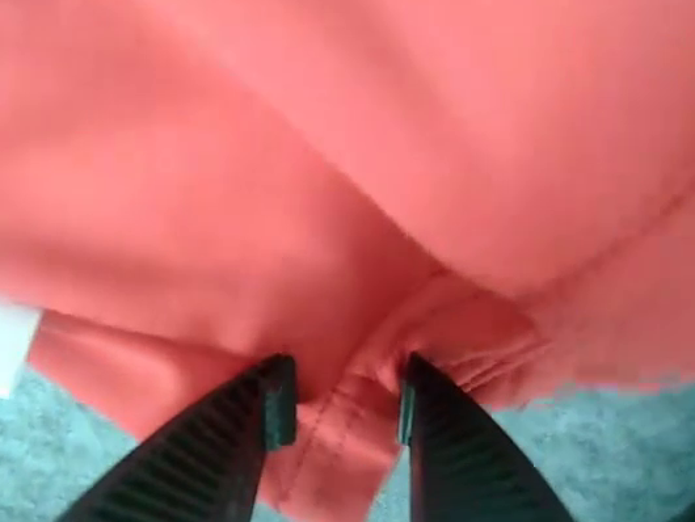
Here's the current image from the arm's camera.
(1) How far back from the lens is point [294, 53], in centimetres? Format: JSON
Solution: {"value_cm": 10.1}
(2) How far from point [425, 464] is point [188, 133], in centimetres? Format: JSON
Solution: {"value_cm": 7.3}
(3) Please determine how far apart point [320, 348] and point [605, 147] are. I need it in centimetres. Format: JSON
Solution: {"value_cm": 7.0}
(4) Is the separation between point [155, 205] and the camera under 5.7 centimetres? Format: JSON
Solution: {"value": false}
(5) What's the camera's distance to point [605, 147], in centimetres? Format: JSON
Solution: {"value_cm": 10.5}
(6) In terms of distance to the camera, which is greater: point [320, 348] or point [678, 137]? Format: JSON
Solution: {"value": "point [320, 348]"}
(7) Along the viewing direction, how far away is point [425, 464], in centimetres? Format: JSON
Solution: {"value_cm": 9.5}
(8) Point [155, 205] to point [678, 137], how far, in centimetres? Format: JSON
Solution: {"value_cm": 9.7}
